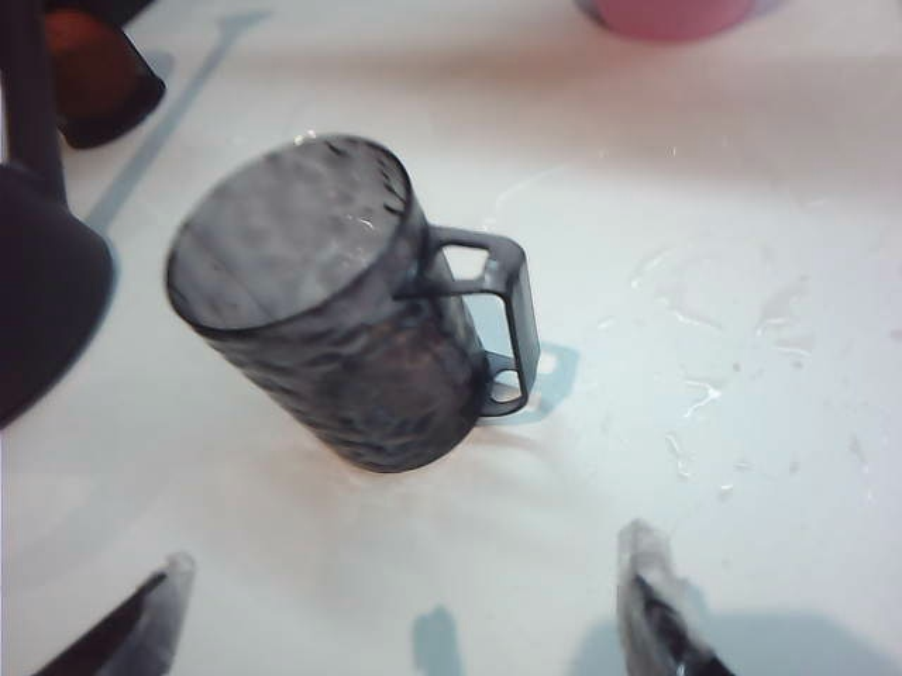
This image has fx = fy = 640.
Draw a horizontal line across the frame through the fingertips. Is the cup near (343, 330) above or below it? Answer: The cup near (343, 330) appears above the fingertips in the frame.
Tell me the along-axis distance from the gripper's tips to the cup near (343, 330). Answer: 8.1 cm along the approach axis.
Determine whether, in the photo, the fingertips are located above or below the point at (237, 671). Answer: In the photo, the fingertips are above the point at (237, 671).
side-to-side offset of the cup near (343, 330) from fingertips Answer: Roughly 2.3 cm to the left.
